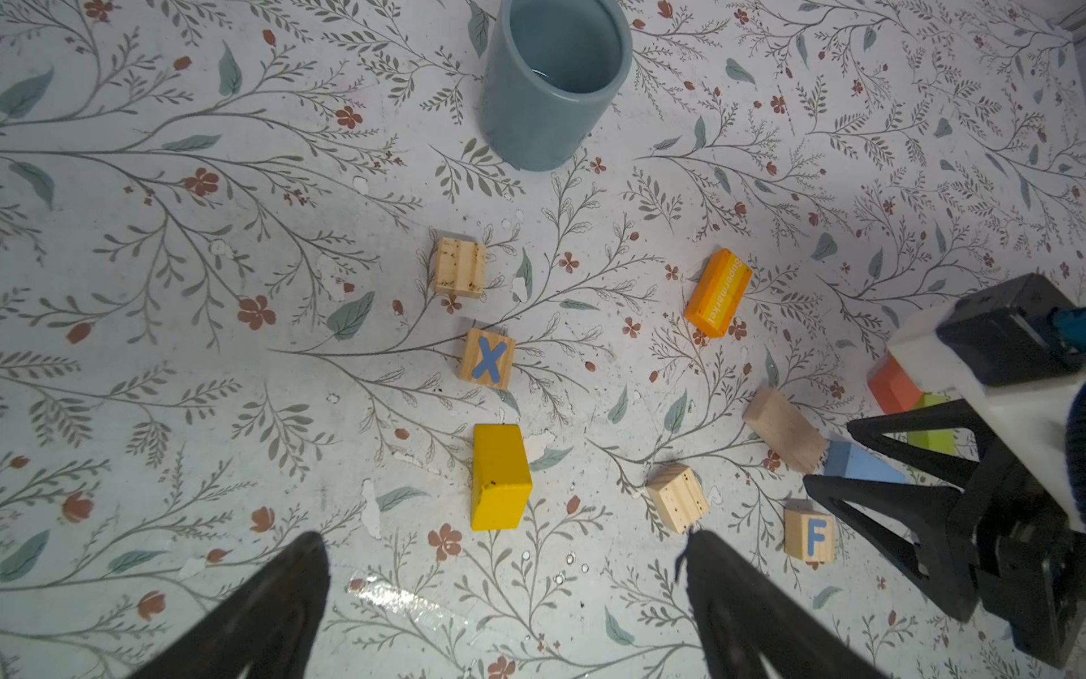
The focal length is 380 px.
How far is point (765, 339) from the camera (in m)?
0.30
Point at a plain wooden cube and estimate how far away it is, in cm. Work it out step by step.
Pixel: (775, 418)
Opposite edges: (753, 398), (818, 463)
Size in pixels = sqrt((818 - 753)**2 + (463 - 398)**2) = 92 px
Physical size ~ 6.6 cm
Distance = focal length * physical size / size in pixels = 380 * 6.6 / 92 = 27.3 cm
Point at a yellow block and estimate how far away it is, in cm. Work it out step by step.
Pixel: (499, 470)
Opposite edges: (473, 477), (531, 478)
Size in pixels = sqrt((531 - 473)**2 + (478 - 477)**2) = 58 px
Physical size ~ 3.3 cm
Distance = focal length * physical size / size in pixels = 380 * 3.3 / 58 = 21.6 cm
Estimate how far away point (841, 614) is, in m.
0.29
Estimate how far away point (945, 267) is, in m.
0.37
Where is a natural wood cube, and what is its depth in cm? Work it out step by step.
Pixel: (461, 258)
Opposite edges: (457, 295), (464, 241)
Size in pixels = sqrt((464 - 457)**2 + (295 - 241)**2) = 54 px
Physical size ~ 3.2 cm
Distance = focal length * physical size / size in pixels = 380 * 3.2 / 54 = 22.5 cm
